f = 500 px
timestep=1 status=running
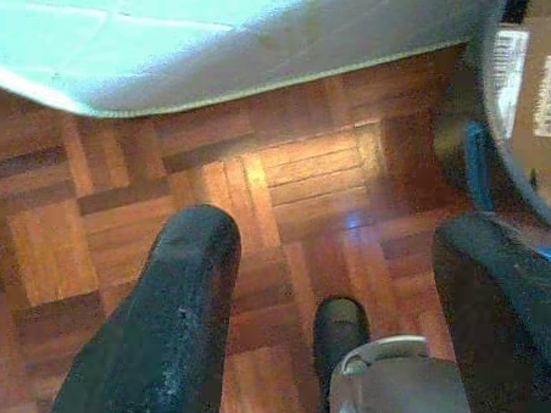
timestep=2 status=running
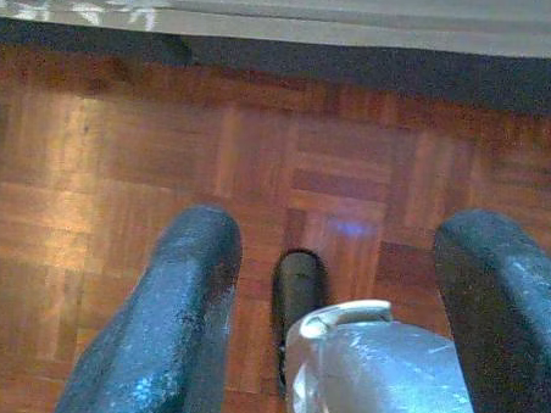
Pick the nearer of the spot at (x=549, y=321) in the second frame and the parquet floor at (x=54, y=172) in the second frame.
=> the spot at (x=549, y=321) in the second frame
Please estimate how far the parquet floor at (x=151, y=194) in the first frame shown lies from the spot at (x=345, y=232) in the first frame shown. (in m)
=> ~0.25 m
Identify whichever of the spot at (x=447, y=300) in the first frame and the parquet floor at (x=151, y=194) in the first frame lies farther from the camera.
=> the parquet floor at (x=151, y=194) in the first frame
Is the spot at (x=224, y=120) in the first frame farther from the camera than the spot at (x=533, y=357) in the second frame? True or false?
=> true
